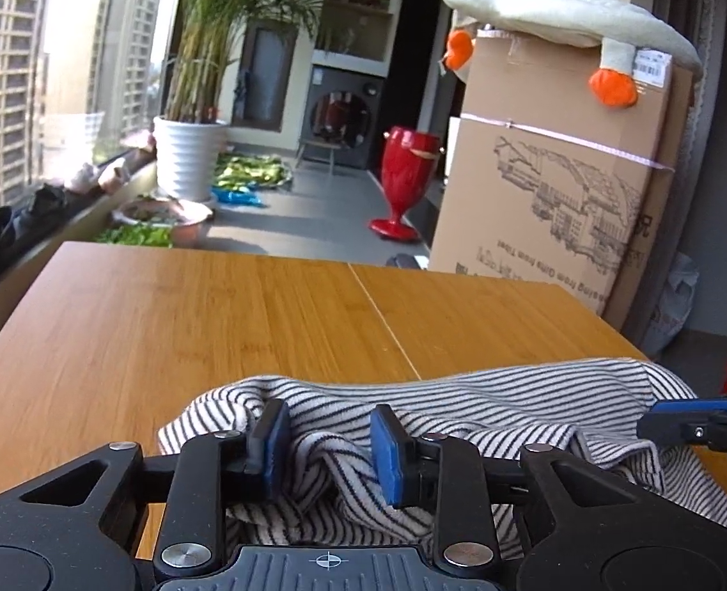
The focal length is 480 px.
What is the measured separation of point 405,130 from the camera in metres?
2.055

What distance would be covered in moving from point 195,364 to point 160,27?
2.556 m

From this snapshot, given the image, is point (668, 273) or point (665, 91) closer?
point (665, 91)

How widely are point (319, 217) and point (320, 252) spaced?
50.0 centimetres

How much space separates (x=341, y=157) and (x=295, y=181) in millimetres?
863

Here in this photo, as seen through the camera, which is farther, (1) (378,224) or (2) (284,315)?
(1) (378,224)

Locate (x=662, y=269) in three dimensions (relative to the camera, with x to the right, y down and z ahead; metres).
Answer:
(0.937, -0.083, 1.281)

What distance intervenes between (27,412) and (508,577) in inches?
8.70

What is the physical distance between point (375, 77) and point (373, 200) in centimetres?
136.0

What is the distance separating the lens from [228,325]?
0.300 meters

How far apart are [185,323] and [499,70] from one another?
0.895 m

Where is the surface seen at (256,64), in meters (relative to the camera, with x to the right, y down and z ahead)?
(-0.833, -1.863, 3.456)

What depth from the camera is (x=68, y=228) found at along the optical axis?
113.8cm

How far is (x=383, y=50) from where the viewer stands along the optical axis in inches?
146.39

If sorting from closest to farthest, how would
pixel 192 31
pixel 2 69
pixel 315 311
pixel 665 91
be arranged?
pixel 315 311, pixel 665 91, pixel 2 69, pixel 192 31

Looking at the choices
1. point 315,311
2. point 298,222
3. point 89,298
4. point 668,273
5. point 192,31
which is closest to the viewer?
point 89,298

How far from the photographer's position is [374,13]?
3.620 metres

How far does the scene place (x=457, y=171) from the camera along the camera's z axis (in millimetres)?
1056

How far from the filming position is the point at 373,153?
3781 millimetres

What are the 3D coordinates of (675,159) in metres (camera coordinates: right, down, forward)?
(0.568, -0.244, 0.705)

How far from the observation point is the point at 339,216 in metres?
2.455

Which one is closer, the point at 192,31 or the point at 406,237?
the point at 192,31

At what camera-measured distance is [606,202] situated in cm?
75.1
